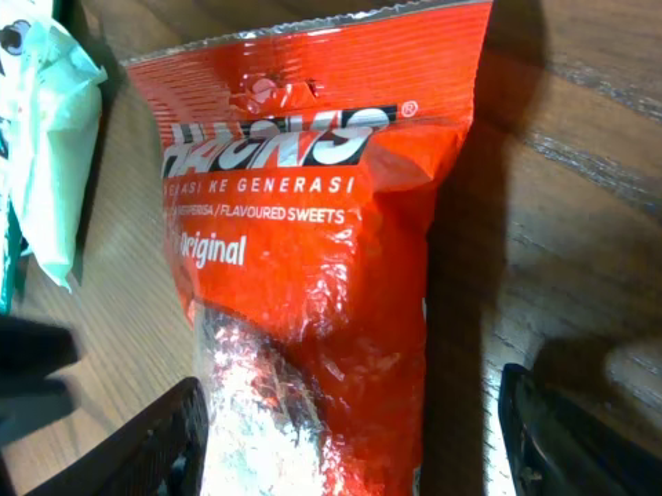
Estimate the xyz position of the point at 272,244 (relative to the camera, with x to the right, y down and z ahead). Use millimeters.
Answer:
(-12, -1, 96)

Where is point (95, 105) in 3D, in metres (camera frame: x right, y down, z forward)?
(-0.112, -0.068, 0.215)

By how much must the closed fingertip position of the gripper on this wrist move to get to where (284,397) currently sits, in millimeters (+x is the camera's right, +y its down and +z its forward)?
(-12, -2, 4)

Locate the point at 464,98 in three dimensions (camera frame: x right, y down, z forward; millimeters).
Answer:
(27, -30, 89)

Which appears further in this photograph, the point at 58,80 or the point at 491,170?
the point at 58,80

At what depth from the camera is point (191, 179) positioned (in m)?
0.122

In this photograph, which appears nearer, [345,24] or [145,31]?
[345,24]

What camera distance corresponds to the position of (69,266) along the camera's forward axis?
0.250 m

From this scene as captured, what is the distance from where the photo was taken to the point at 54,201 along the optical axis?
0.748 feet

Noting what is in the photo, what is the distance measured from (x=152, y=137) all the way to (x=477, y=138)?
14.8 cm

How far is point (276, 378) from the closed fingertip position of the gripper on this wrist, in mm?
16

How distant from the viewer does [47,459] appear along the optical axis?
12.31 inches

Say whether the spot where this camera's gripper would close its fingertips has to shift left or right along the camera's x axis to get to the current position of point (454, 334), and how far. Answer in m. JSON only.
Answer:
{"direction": "right", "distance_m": 0.028}

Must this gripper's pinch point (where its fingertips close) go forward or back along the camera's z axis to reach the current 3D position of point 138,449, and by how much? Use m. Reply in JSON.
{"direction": "back", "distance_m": 0.028}

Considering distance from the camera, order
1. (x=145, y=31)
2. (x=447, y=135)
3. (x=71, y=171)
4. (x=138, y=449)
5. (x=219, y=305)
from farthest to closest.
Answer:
(x=71, y=171), (x=145, y=31), (x=219, y=305), (x=447, y=135), (x=138, y=449)

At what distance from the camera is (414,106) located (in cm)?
9.5

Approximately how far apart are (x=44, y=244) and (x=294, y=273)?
0.206m

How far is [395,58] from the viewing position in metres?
0.093

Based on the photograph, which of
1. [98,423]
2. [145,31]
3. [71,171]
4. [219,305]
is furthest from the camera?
[98,423]

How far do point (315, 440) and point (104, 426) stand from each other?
0.668 ft

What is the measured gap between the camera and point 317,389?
0.094 meters

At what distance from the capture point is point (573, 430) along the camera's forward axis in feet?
0.214

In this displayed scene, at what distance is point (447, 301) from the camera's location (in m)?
0.111

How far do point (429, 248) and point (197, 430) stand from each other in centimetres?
6.7

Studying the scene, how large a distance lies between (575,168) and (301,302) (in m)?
0.063

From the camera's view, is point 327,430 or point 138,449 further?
point 327,430

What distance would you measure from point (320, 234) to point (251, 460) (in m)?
0.060
